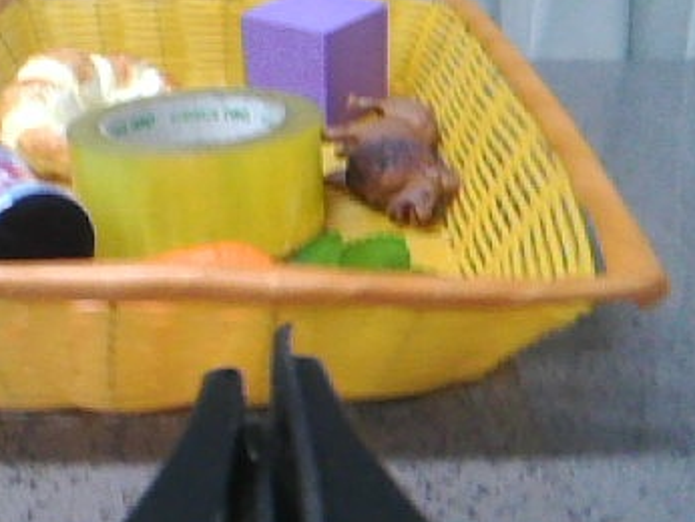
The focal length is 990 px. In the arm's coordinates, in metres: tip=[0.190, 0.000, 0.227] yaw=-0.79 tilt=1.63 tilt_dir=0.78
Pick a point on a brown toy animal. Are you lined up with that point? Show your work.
Brown toy animal: pixel (398, 171)
Going straight down, the gripper lands: below the picture
Gap right in the picture ≈ 0.059 m
Gap up in the picture ≈ 0.319 m
Picture right, in the arm's axes = (cos(yaw), sin(yaw)) = (cos(-0.79), sin(-0.79)) = (0.704, -0.710)
Picture up, in the arm's axes = (-sin(yaw), cos(yaw)) = (0.710, 0.704)
Move = gap right × picture right + gap up × picture up = 0.059 × (0.704, -0.710) + 0.319 × (0.710, 0.704) = (0.268, 0.183) m
New position = tip + move = (0.190, 0.000) + (0.268, 0.183) = (0.458, 0.183) m
Length of the move = √(0.268² + 0.183²) = 0.325 m
Lined up (within 0.02 m)? 0.325 ≥ 0.02, so no
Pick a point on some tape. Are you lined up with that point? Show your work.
Tape: pixel (187, 167)
Going straight down, the gripper lands: below the picture
Gap right in the picture ≈ -0.031 m
Gap up in the picture ≈ 0.260 m
Picture right, in the arm's axes = (cos(yaw), sin(yaw)) = (cos(-0.79), sin(-0.79)) = (0.704, -0.710)
Picture up, in the arm's axes = (-sin(yaw), cos(yaw)) = (0.710, 0.704)
Move = gap right × picture right + gap up × picture up = -0.031 × (0.704, -0.710) + 0.260 × (0.710, 0.704) = (0.163, 0.205) m
New position = tip + move = (0.190, 0.000) + (0.163, 0.205) = (0.353, 0.205) m
Length of the move = √(0.163² + 0.205²) = 0.262 m
Lined up (within 0.02 m)? 0.262 ≥ 0.02, so no
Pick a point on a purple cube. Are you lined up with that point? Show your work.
Purple cube: pixel (318, 41)
Going straight down, the gripper lands: below the picture
Gap right in the picture ≈ 0.029 m
Gap up in the picture ≈ 0.413 m
Picture right, in the arm's axes = (cos(yaw), sin(yaw)) = (cos(-0.79), sin(-0.79)) = (0.704, -0.710)
Picture up, in the arm's axes = (-sin(yaw), cos(yaw)) = (0.710, 0.704)
Move = gap right × picture right + gap up × picture up = 0.029 × (0.704, -0.710) + 0.413 × (0.710, 0.704) = (0.314, 0.270) m
New position = tip + move = (0.190, 0.000) + (0.314, 0.270) = (0.504, 0.270) m
Length of the move = √(0.314² + 0.270²) = 0.414 m
Lined up (within 0.02 m)? 0.414 ≥ 0.02, so no
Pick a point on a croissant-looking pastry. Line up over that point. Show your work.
Croissant-looking pastry: pixel (59, 83)
Going straight down, the gripper lands: below the picture
Gap right in the picture ≈ -0.105 m
Gap up in the picture ≈ 0.396 m
Picture right, in the arm's axes = (cos(yaw), sin(yaw)) = (cos(-0.79), sin(-0.79)) = (0.704, -0.710)
Picture up, in the arm's axes = (-sin(yaw), cos(yaw)) = (0.710, 0.704)
Move = gap right × picture right + gap up × picture up = -0.105 × (0.704, -0.710) + 0.396 × (0.710, 0.704) = (0.207, 0.353) m
New position = tip + move = (0.190, 0.000) + (0.207, 0.353) = (0.397, 0.353) m
Length of the move = √(0.207² + 0.353²) = 0.409 m
Lined up to begin with (within 0.02 m)? 0.409 ≥ 0.02, so no
